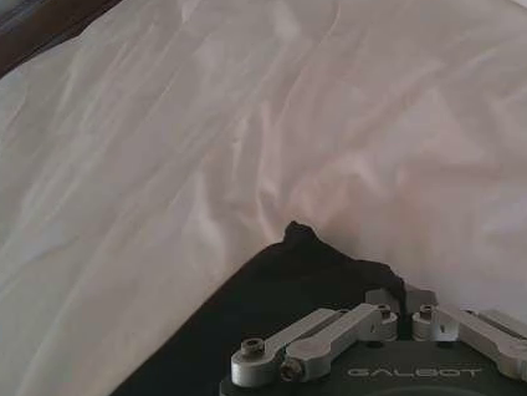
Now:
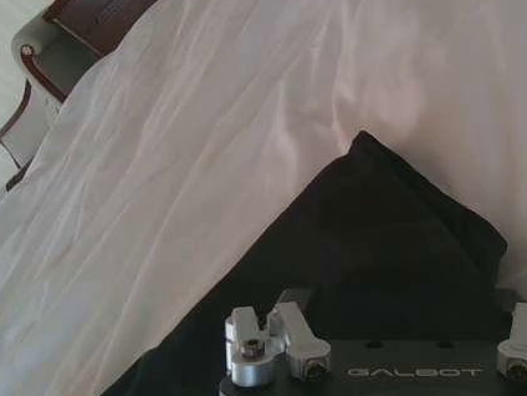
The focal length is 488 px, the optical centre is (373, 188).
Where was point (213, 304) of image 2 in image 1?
[142, 385]
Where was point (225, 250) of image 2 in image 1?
[147, 331]
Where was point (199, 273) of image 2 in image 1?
[116, 355]
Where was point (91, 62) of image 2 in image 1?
out of view
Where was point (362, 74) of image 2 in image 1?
[286, 172]
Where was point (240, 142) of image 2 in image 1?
[157, 224]
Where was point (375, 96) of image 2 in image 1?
[301, 193]
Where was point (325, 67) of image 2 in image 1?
[248, 161]
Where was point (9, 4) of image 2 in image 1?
out of view
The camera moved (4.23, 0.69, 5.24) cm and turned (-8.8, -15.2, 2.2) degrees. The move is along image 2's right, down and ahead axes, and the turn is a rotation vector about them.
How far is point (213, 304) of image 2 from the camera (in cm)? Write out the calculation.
Match in image 1: (142, 385)
Lens distortion: small
Corrected for the turn = (142, 385) rotated by (8.8, 15.2, -2.2) degrees = (298, 296)
Shift in x = 298 - 213 = 85 px
Pixels from centre = 298 - 373 = -75 px
Depth = (focal length * move right - pixels from centre * move ahead) / shift = (488 * 4.23 - (-75) * 5.24) / 85 = (2064.24 - (-393)) / 85 = 2457.24 / 85 = 28.9 cm
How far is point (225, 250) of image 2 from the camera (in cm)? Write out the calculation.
Match in image 1: (147, 331)
Lens distortion: small
Corrected for the turn = (147, 331) rotated by (8.8, 15.2, -2.2) degrees = (298, 250)
Shift in x = 298 - 225 = 73 px
Pixels from centre = 298 - 373 = -75 px
Depth = (focal length * move right - pixels from centre * move ahead) / shift = (488 * 4.23 - (-75) * 5.24) / 73 = (2064.24 - (-393)) / 73 = 2457.24 / 73 = 33.7 cm
